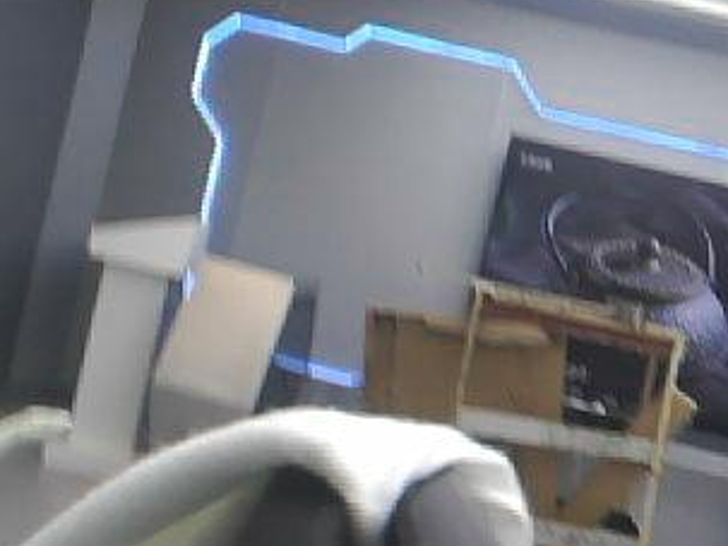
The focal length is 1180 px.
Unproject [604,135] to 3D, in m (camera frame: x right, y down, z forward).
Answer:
(0.883, -0.505, 4.358)

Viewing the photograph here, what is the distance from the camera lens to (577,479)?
3412mm

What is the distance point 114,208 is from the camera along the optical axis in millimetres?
4122

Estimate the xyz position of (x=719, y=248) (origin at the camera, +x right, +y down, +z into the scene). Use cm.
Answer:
(129.2, -9.0, 435.0)

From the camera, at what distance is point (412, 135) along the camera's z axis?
13.999 feet

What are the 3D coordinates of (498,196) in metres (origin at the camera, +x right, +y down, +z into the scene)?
(0.491, -0.281, 4.325)

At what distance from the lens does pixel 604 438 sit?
3.41 metres

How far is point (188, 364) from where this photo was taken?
3.42 meters

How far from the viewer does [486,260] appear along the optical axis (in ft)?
14.20

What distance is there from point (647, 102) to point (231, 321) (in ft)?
5.97

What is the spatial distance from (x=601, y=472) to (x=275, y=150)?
1.64 metres

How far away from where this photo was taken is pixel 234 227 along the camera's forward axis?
422.2 centimetres

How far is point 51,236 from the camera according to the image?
4035 mm

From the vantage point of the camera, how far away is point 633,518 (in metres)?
3.40

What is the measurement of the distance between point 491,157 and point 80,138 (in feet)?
4.76

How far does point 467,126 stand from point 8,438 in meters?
1.90

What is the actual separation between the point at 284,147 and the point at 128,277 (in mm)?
952

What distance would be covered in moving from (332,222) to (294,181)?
0.20m
